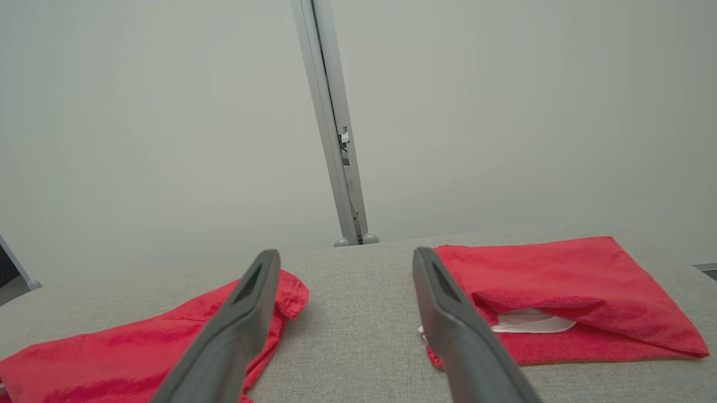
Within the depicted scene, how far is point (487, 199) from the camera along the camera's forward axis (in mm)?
752

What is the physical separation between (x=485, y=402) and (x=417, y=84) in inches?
26.79

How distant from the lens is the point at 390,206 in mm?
777

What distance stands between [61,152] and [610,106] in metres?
1.208

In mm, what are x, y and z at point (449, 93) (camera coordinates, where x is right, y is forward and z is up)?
(178, 681, 212)

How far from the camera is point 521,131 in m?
0.695

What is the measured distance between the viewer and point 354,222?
799 millimetres

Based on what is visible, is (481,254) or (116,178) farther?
(116,178)

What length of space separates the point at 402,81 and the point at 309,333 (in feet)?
1.754

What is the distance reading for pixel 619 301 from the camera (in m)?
0.254

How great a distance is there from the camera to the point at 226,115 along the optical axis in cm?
71.4

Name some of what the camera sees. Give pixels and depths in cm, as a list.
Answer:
- folded garment (563, 297): 25.4 cm
- crumpled garment (116, 357): 27.9 cm

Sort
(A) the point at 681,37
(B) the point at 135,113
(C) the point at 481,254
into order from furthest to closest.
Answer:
(B) the point at 135,113 → (A) the point at 681,37 → (C) the point at 481,254

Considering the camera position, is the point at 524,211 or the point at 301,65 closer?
the point at 301,65

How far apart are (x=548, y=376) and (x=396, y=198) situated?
54.5 centimetres

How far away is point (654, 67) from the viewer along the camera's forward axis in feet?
2.082

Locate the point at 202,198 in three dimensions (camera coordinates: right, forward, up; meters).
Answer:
(-0.378, 0.781, 0.007)

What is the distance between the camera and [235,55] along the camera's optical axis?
2.211 ft
